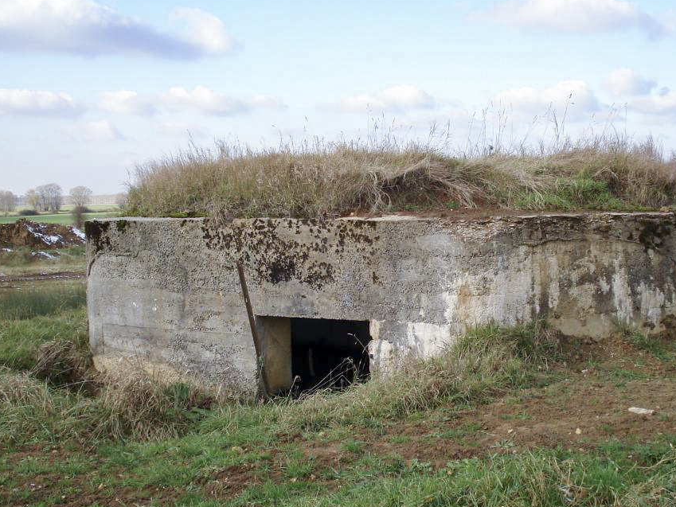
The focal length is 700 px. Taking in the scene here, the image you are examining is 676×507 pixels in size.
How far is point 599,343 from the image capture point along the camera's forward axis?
18.8ft

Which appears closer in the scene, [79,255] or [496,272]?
[496,272]

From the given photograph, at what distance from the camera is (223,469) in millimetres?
4205

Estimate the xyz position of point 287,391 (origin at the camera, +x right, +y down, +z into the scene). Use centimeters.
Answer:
(-49, 134, 678)

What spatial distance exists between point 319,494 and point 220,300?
125 inches

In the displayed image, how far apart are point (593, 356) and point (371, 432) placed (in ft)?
6.98

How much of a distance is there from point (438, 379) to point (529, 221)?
63.4 inches

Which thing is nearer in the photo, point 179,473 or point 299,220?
point 179,473

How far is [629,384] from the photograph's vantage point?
4.90 meters

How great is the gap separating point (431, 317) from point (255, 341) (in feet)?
5.57

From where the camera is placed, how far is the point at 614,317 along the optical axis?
19.0 ft

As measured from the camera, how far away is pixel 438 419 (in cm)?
460

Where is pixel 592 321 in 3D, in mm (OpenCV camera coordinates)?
(2137, 574, 5748)

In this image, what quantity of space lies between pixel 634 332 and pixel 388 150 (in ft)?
9.79

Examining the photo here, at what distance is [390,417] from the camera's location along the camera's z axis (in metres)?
4.81

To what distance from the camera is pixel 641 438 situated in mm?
3740

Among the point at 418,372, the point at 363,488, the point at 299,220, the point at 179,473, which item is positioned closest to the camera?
the point at 363,488

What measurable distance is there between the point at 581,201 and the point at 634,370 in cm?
177

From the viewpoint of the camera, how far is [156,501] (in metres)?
3.90

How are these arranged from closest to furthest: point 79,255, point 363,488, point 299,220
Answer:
1. point 363,488
2. point 299,220
3. point 79,255

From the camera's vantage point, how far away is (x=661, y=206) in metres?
6.47

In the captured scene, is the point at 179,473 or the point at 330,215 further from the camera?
the point at 330,215

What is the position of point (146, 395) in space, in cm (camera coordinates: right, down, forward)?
(-151, 112, 556)
